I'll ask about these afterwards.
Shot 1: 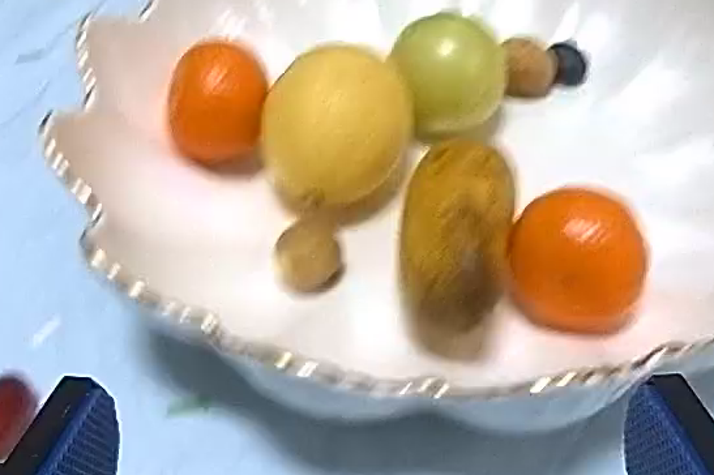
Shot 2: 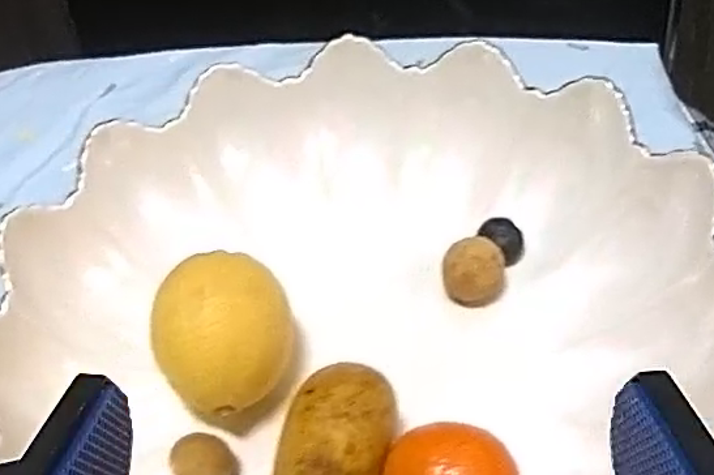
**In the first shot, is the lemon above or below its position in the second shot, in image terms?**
above

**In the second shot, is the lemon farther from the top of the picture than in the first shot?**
yes

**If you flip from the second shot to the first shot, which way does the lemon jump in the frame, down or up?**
up

